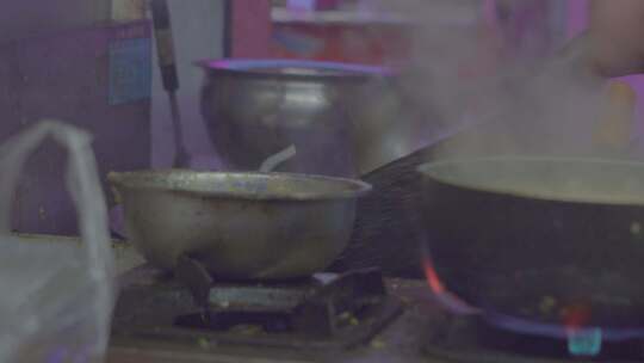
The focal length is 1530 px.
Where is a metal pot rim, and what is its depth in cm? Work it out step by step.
Position in the image: (241, 189)
Endpoints: (107, 177), (370, 189)
Span in pixels = √((370 − 107)² + (189 − 177)²) = 263 px
Actual span ≈ 31.1 cm
Depth = focal length × actual span ÷ span in pixels = 1530 × 31.1 ÷ 263 = 180.9 cm
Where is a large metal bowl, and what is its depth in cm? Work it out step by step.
Position in the image: (240, 221)
Endpoints: (125, 214), (352, 226)
Span in pixels = √((352 − 125)² + (226 − 214)²) = 227 px
Actual span ≈ 25.6 cm
Depth = focal length × actual span ÷ span in pixels = 1530 × 25.6 ÷ 227 = 172.5 cm
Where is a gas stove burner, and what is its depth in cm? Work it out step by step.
Position in the image: (254, 309)
Endpoints: (116, 309), (400, 312)
Span in pixels = √((400 − 116)² + (312 − 309)²) = 284 px
Actual span ≈ 31.3 cm
Depth = focal length × actual span ÷ span in pixels = 1530 × 31.3 ÷ 284 = 168.6 cm
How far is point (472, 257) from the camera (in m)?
1.585
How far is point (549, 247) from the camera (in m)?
1.540
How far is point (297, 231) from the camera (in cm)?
172.3
